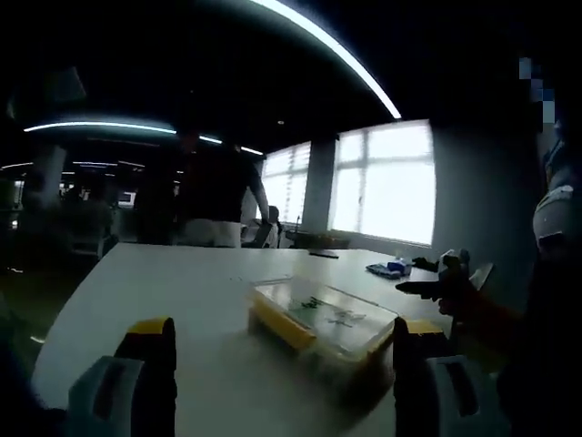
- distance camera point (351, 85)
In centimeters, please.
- I'd estimate 203 cm.
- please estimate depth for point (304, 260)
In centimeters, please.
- The camera is 108 cm from point (304, 260).
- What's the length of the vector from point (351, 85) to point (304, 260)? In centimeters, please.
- roughly 255 cm
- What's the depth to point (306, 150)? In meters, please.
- Around 3.76 m.
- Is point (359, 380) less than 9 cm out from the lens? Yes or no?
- No.
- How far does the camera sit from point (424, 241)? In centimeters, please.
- 198 cm or so.
